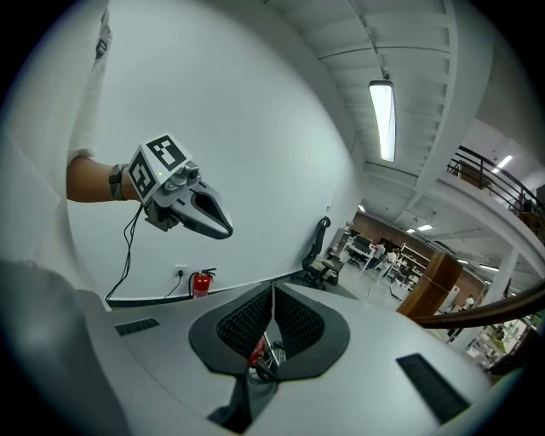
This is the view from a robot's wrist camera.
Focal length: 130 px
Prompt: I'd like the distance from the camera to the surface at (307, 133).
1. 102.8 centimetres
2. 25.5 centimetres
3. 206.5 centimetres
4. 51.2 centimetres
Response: 1. 102.8 centimetres

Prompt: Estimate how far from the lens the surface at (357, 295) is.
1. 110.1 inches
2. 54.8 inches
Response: 1. 110.1 inches

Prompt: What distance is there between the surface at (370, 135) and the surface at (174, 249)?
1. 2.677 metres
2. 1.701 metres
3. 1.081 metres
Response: 1. 2.677 metres

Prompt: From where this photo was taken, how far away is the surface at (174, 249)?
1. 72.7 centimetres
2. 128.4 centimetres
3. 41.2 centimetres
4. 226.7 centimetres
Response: 1. 72.7 centimetres

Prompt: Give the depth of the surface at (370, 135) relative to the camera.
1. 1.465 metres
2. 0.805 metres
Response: 1. 1.465 metres

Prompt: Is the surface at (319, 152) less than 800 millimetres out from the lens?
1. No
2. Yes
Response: 1. No

